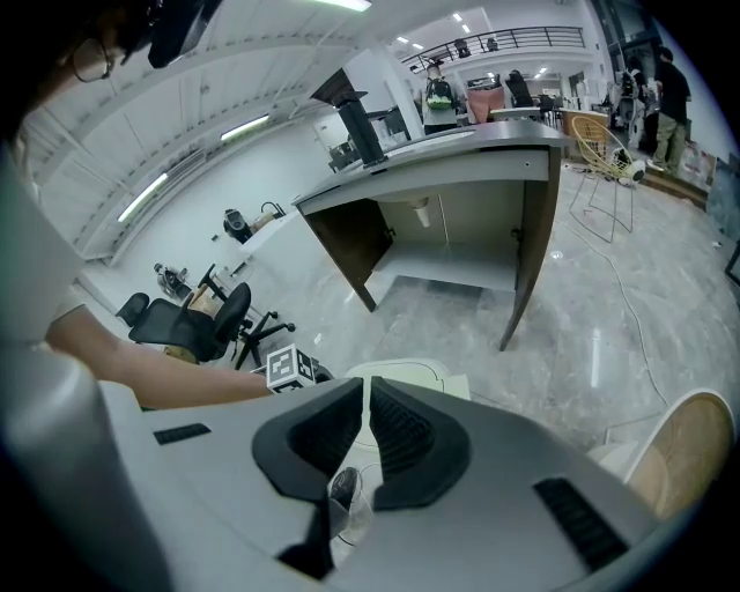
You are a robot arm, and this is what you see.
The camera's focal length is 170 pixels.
camera-to-spot at pixel x=400, y=285 distance (m) ... 1.180
distance camera to the spot at pixel x=438, y=256 (m) ... 0.888
the spot at pixel x=269, y=211 distance to camera (m) ... 4.255
depth reading for the spot at pixel x=468, y=261 (m) ... 0.776
